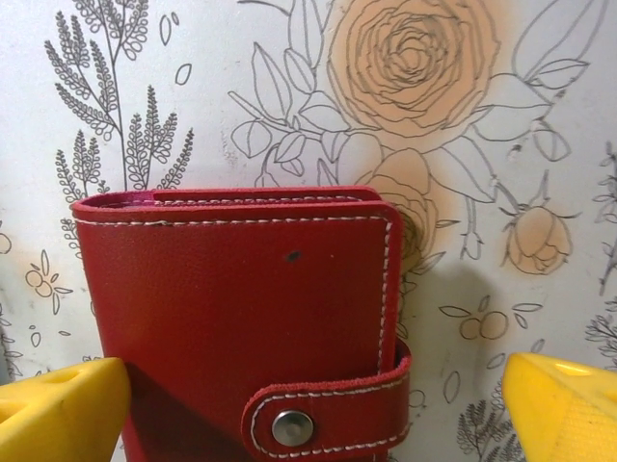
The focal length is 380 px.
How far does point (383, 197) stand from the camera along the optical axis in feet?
0.318

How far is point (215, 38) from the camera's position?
0.087 meters

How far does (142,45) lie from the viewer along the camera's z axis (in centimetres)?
8.8

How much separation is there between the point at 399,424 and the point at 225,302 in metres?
0.052

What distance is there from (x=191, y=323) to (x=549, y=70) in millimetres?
101

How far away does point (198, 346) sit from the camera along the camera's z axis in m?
0.087

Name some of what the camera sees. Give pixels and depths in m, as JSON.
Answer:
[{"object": "flowered table", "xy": [483, 116], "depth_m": 0.090}, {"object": "red card holder", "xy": [240, 318], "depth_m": 0.085}]

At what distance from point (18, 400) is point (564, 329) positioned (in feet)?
0.433

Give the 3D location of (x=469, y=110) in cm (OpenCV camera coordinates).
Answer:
(3.8, -2.9, 9.0)

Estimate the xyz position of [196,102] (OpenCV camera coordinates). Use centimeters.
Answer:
(-2.8, -3.1, 9.2)

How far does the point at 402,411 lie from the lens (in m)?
0.091

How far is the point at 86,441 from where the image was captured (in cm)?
7.7

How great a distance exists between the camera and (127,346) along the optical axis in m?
0.088

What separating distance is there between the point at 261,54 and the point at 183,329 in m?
0.066

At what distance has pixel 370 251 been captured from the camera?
0.269 feet

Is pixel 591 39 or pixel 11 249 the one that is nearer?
pixel 591 39
